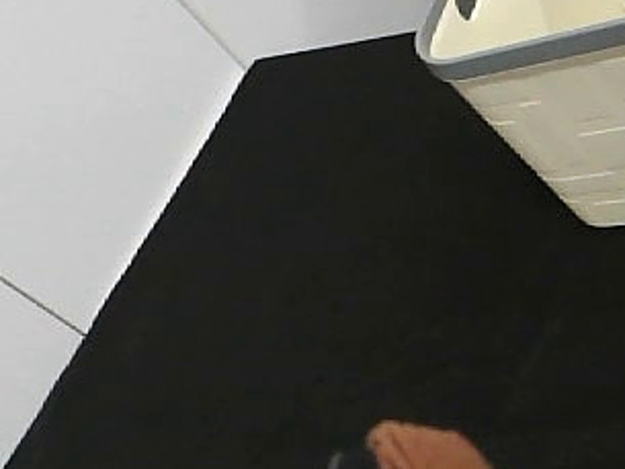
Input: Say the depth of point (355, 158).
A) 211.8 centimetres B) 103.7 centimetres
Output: B
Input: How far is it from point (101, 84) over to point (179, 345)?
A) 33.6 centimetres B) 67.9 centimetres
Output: A
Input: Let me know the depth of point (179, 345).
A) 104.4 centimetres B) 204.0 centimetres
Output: A
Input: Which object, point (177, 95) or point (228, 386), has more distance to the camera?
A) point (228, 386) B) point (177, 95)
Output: B
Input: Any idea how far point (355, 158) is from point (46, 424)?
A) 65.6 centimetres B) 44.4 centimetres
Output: B
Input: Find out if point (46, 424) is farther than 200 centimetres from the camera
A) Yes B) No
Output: B
